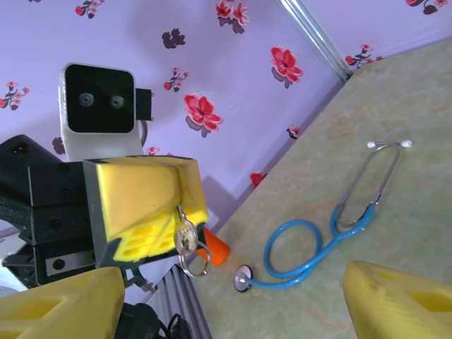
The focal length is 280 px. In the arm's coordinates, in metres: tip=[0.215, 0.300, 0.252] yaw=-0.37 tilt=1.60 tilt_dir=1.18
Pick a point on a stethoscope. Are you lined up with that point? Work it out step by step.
Stethoscope: pixel (323, 247)
Where the gripper would land if lowered straight down: below the picture
Offset right in the picture ~ -0.030 m
Offset up in the picture ~ 0.257 m
Picture right, in the arm's axes = (cos(yaw), sin(yaw)) = (cos(-0.37), sin(-0.37)) = (0.932, -0.362)
Picture up, in the arm's axes = (-sin(yaw), cos(yaw)) = (0.362, 0.932)
Move = offset right * picture right + offset up * picture up = -0.030 * (0.932, -0.362) + 0.257 * (0.362, 0.932) = (0.065, 0.250) m
Target = tip + move = (0.215, 0.300) + (0.065, 0.250) = (0.280, 0.550) m
Length of the move = sqrt(0.065**2 + 0.250**2) = 0.258 m
Lined up (within 0.02 m)? 0.258 >= 0.02, so no
